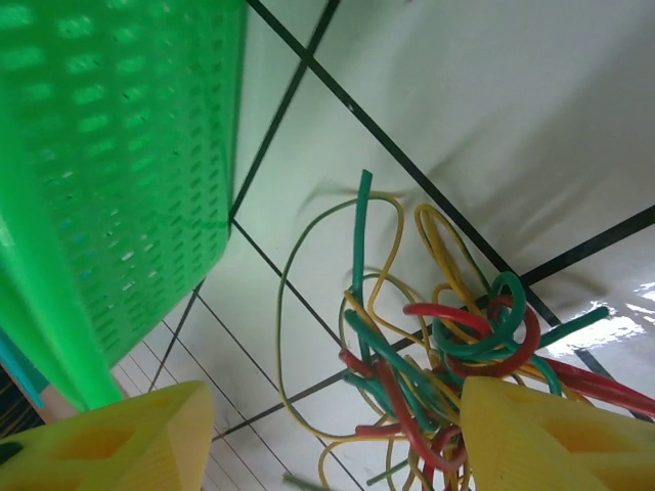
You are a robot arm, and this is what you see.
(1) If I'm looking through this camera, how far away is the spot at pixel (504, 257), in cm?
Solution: around 12.4 centimeters
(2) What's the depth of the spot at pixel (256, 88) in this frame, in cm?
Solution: around 15.5 centimeters
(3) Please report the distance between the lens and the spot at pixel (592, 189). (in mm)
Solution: around 100 millimeters
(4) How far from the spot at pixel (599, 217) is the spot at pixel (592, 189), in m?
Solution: around 0.008 meters
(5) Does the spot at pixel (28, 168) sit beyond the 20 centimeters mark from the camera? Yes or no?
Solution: no
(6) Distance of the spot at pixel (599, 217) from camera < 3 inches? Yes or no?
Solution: no
